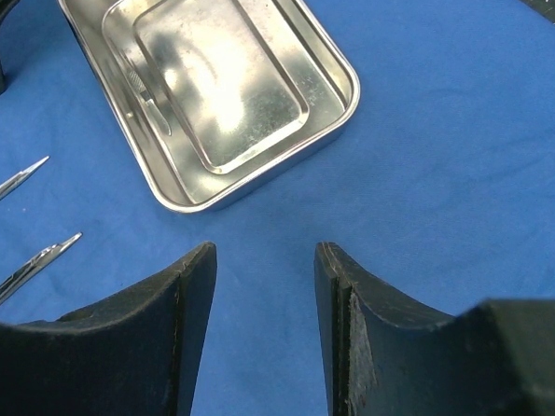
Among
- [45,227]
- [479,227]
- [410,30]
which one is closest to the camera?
[479,227]

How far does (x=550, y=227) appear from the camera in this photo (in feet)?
0.794

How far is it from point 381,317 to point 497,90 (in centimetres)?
26.4

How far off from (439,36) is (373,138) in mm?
96

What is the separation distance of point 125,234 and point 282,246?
0.418ft

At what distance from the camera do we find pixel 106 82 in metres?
0.275

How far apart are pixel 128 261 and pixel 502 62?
0.323m

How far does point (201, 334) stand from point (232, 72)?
240 millimetres

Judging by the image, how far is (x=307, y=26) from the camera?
0.878 ft

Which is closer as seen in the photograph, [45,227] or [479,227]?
[479,227]

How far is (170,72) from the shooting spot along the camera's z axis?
1.033ft

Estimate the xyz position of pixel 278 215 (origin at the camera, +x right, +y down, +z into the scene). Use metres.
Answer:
(0.001, 0.006, 0.276)

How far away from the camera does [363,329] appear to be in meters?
0.069

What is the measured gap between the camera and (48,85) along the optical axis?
0.332m

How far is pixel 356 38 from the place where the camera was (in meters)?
0.290

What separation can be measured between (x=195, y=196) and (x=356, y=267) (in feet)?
0.664

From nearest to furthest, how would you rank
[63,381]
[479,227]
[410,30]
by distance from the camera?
1. [63,381]
2. [479,227]
3. [410,30]

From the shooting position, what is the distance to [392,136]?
0.272 meters

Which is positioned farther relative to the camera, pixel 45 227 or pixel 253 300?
pixel 45 227

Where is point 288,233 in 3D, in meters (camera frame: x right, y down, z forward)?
(0.008, 0.019, 0.273)

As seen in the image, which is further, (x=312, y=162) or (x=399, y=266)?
(x=312, y=162)

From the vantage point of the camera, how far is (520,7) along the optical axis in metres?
0.270

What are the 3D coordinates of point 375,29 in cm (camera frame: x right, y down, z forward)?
(7.8, -14.2, 28.8)
